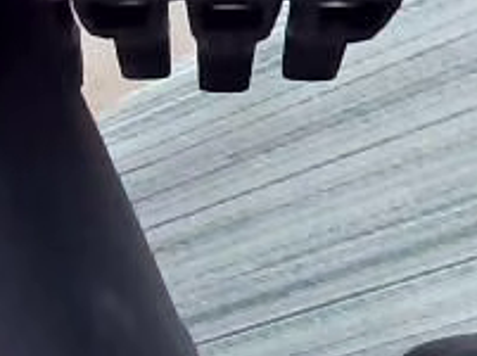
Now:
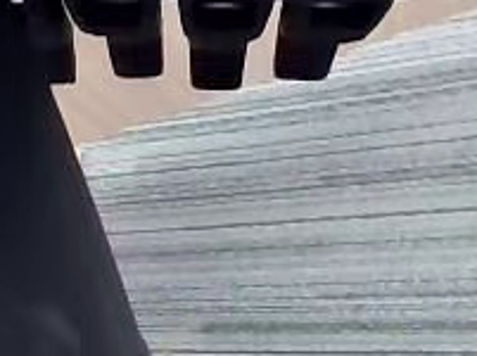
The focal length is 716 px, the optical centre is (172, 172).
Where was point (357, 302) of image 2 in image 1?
[295, 262]
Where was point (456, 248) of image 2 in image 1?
[370, 185]
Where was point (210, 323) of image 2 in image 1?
hidden
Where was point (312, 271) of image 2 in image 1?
[246, 247]
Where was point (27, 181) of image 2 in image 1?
on the gripper
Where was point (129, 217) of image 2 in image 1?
hidden
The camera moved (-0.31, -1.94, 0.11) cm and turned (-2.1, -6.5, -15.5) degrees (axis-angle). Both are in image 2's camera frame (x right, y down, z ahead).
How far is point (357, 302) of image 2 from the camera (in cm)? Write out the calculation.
Same point in image 1: (295, 262)
Lens distortion: small
Without the rotation = (295, 262) rotated by (2.1, 6.5, 15.5) degrees = (353, 279)
Disparity in y = 279 - 302 = -23 px
Pixels from centre = 279 - 172 = 107 px
Depth = (focal length × move down - pixels from centre × move ahead) / disparity = (716 × (-1.94) - 107 × 0.11) / (-23) = (-1389.04 - 11.77) / (-23) = -1400.81 / (-23) = 60.9 cm
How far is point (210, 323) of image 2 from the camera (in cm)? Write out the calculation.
Same point in image 1: hidden, so can't triangulate
Estimated depth ≈ 65.5 cm
